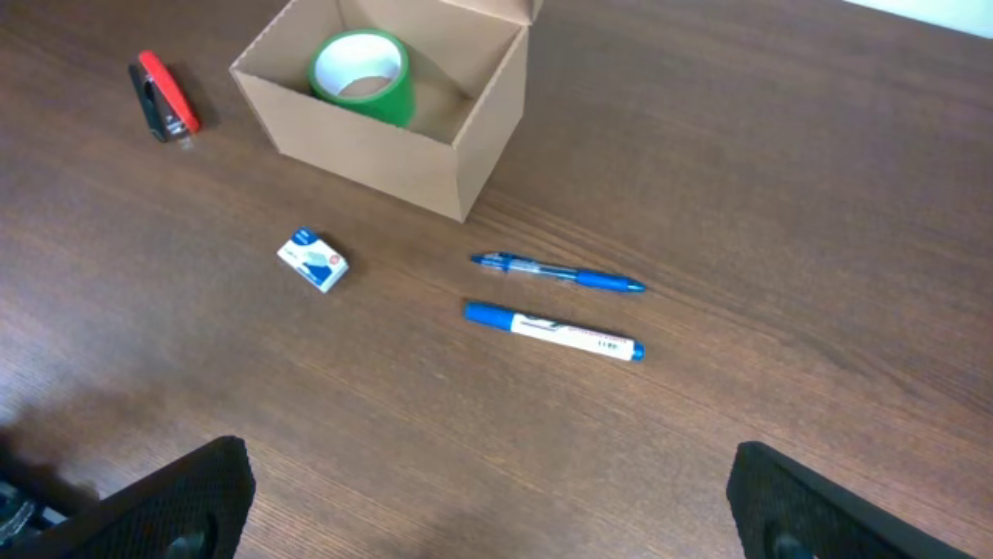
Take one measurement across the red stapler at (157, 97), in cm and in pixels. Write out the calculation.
Actual size: about 4.0 cm
Edges: (142, 106), (179, 86)
Size in the image = sqrt((179 - 142)^2 + (106 - 86)^2) = 42 px
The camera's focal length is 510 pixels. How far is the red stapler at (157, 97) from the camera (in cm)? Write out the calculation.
Distance = focal length * actual size / size in the image = 510 * 4.0 / 42 = 48.6 cm
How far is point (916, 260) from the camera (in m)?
0.419
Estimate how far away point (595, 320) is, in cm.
40.1
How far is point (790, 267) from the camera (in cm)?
41.7
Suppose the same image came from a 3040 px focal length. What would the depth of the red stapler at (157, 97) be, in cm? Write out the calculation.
Distance = focal length * actual size / size in the image = 3040 * 4.0 / 42 = 289.5 cm
